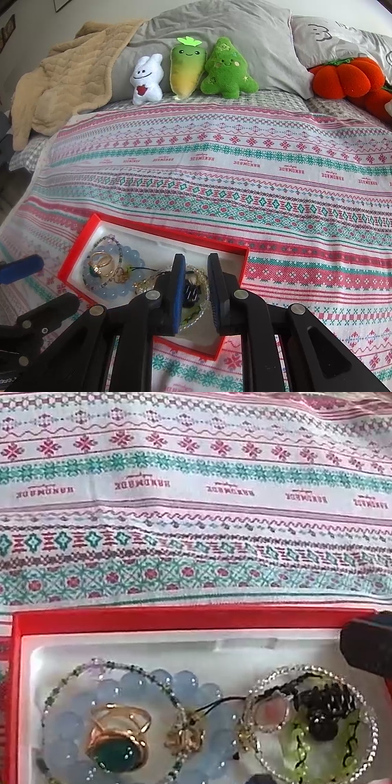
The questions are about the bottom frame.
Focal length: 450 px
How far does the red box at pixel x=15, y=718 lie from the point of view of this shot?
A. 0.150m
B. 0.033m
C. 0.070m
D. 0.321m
A
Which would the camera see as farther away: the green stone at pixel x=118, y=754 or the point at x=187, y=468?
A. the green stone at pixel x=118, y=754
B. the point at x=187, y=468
B
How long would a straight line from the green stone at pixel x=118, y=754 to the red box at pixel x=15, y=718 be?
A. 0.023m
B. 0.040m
B
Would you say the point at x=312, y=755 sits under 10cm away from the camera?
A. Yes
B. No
B
